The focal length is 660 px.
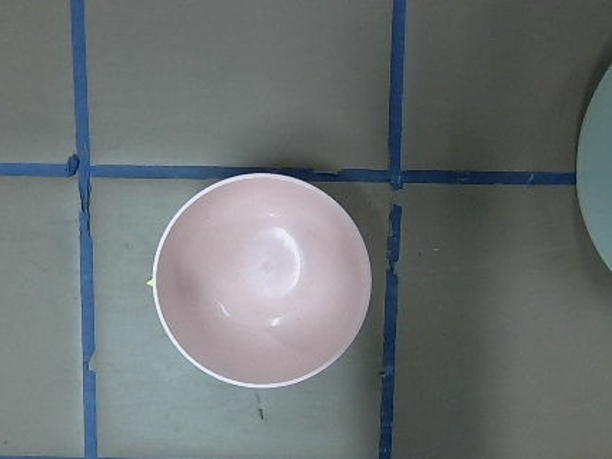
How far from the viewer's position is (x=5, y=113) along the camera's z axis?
0.504m

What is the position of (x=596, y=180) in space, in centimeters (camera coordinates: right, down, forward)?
(20.1, -3.3, 45.9)

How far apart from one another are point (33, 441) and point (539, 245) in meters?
0.434

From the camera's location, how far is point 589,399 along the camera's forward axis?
533mm

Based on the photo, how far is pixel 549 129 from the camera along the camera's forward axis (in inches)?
20.07

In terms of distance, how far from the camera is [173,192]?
0.512 m

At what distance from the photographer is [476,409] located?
53.3 cm

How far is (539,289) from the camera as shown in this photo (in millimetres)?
523

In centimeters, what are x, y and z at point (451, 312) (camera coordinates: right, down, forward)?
(11.5, 6.6, 52.5)

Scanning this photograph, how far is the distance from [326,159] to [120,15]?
0.186m

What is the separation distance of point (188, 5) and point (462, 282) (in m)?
0.297

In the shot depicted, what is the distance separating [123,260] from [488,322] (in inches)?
11.49

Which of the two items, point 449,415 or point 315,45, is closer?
point 315,45

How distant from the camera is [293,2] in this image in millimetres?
498

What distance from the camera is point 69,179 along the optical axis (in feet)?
1.672

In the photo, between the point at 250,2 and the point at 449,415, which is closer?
the point at 250,2

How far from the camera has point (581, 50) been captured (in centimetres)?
50.4

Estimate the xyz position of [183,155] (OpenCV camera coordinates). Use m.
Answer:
(-0.093, -0.057, 0.509)

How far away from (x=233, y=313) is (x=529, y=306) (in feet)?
0.768

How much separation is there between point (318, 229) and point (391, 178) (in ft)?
0.243
